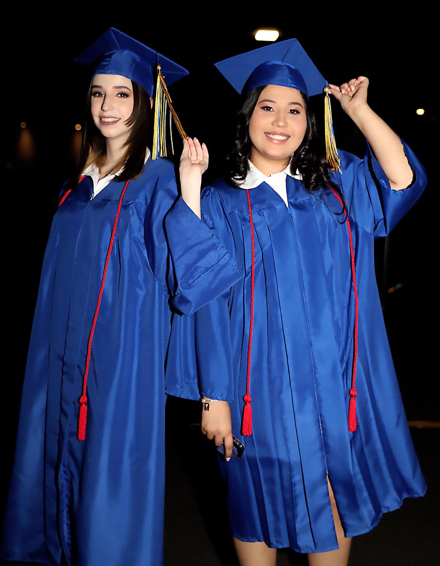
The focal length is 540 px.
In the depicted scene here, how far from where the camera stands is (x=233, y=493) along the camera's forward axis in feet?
5.27

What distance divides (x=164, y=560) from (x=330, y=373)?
1.16 metres

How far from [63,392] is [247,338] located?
1.78ft

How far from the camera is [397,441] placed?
5.31ft

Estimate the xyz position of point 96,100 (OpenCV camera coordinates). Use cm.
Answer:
(-36, -54, 158)

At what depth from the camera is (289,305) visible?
4.99ft

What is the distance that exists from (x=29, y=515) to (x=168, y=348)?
65 centimetres

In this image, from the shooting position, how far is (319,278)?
5.07 feet

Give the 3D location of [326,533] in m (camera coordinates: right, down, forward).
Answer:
(0.30, 0.71, 1.52)

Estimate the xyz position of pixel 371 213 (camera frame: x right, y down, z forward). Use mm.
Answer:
(456, -208, 1609)

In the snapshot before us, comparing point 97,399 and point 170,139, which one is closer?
point 97,399

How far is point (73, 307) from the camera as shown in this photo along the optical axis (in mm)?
1510

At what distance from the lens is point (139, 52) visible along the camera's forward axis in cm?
160

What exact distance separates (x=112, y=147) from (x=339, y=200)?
702mm

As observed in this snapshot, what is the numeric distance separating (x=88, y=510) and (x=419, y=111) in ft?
22.8

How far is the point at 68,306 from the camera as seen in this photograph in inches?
60.2

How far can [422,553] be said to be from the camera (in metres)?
2.14

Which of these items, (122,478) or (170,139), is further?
(170,139)

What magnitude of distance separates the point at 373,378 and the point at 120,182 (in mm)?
948

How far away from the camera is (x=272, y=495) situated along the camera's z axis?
1553 millimetres
